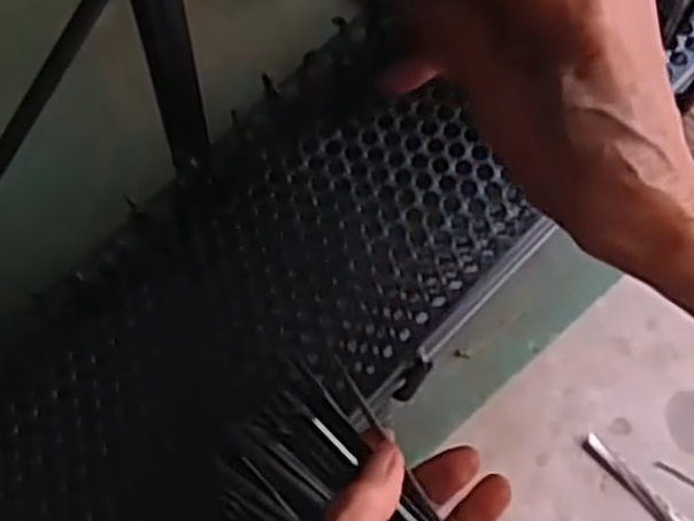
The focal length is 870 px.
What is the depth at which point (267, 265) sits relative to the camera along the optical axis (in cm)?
42.0

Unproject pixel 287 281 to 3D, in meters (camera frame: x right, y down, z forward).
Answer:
(-0.030, 0.010, 0.418)

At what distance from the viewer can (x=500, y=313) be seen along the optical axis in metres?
0.504

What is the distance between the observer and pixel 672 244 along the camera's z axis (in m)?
0.317

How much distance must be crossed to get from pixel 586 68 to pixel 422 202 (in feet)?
0.461

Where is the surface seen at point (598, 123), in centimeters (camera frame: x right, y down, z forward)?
(8.0, -4.6, 30.6)

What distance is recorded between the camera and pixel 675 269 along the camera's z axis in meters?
0.321

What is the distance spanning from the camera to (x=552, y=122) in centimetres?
31.0

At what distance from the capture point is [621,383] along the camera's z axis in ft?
3.641

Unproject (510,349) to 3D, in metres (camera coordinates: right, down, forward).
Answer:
(0.085, 0.048, 0.497)

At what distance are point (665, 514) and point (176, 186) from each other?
0.870m

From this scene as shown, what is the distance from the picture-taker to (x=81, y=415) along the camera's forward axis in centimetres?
38.5

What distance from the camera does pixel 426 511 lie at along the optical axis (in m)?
0.376

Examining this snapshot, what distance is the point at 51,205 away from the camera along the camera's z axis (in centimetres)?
47.6
